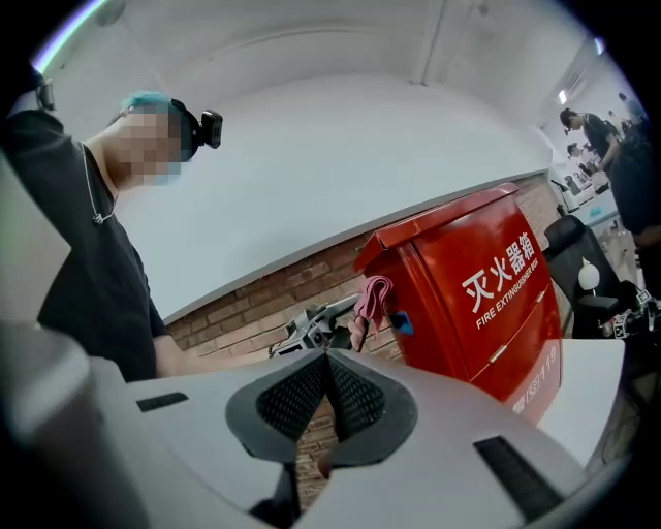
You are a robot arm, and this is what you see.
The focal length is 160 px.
> the spot at pixel column 419, row 296 or the cloth nearer to camera
the spot at pixel column 419, row 296
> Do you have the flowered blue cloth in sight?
no
